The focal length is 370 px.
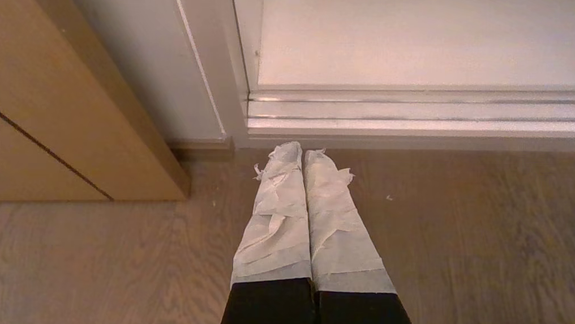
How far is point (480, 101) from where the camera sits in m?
0.769

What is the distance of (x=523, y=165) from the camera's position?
0.786 metres

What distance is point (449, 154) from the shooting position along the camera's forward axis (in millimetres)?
798

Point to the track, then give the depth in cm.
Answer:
(434, 111), 75.8 cm

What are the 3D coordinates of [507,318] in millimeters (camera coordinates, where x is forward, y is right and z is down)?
(660, 386, 275)

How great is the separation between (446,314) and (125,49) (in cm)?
68.2

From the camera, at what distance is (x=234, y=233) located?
0.724 meters

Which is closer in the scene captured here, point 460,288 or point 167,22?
point 167,22

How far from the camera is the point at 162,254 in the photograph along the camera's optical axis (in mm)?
707

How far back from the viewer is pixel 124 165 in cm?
57.6

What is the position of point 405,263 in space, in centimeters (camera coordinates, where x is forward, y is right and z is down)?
(70.0, 22.0, 19.1)

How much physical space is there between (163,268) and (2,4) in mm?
522

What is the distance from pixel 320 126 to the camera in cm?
75.0

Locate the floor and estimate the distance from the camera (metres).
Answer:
(43, 281), 0.686 metres

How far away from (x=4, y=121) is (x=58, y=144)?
72 mm

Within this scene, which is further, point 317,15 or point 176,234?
point 317,15

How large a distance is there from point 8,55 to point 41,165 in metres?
0.283

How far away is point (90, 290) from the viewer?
2.222 feet

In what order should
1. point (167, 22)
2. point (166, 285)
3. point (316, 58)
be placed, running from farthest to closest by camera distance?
point (316, 58), point (166, 285), point (167, 22)
